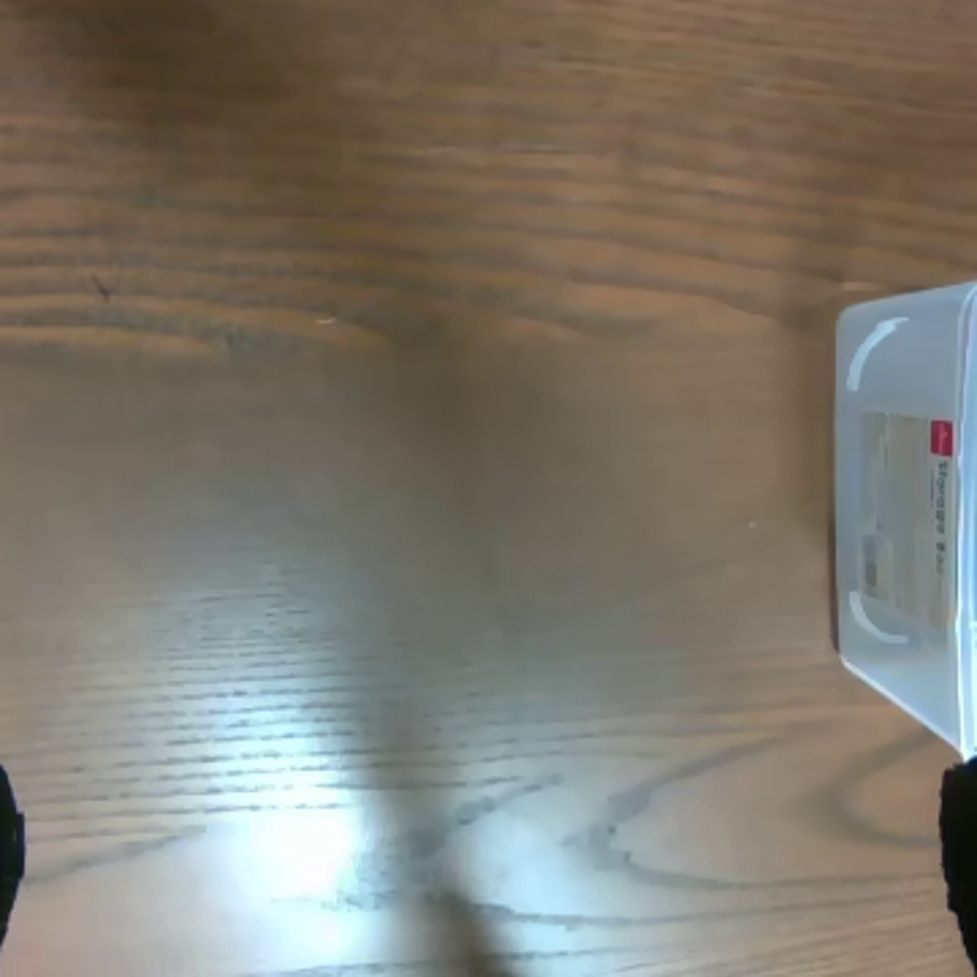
Measured along the approach axis, the fingertips are short of the white sticker at column 896, row 503 by 233 mm.
To grasp the white sticker at column 896, row 503, the jaws have to slide right.
